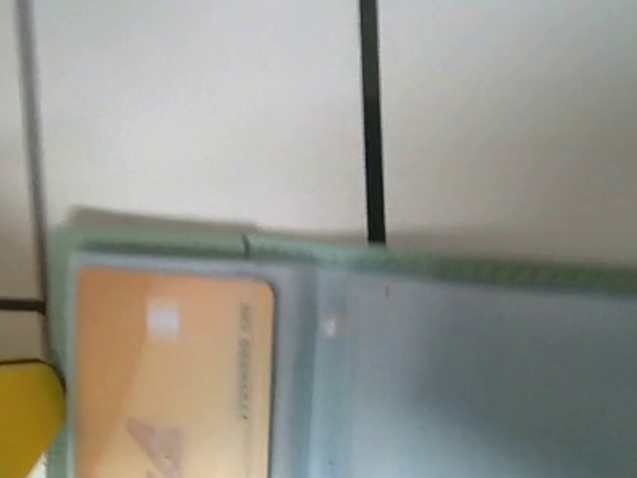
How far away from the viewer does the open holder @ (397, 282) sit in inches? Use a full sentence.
From where the picture was taken, the open holder @ (397, 282) is about 4.9 inches away.
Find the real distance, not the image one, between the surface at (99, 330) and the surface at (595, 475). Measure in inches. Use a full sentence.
The surface at (595, 475) lies at a distance from the surface at (99, 330) of about 4.3 inches.
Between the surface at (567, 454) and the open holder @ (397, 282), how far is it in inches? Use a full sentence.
The segment joining the open holder @ (397, 282) and the surface at (567, 454) has a length of 1.7 inches.
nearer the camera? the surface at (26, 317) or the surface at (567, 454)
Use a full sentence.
Of the surface at (26, 317) and the surface at (567, 454), the camera is closer to the surface at (567, 454).
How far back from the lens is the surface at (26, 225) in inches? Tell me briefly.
The surface at (26, 225) is at a depth of 6.9 inches.
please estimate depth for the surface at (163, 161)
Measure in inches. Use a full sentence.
Looking through the camera, the surface at (163, 161) is about 6.1 inches away.
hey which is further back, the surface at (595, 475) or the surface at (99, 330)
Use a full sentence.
When the surface at (595, 475) and the surface at (99, 330) are compared by camera distance, the farther is the surface at (99, 330).
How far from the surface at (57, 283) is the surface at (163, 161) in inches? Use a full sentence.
distance from the surface at (163, 161) to the surface at (57, 283) is roughly 2.0 inches
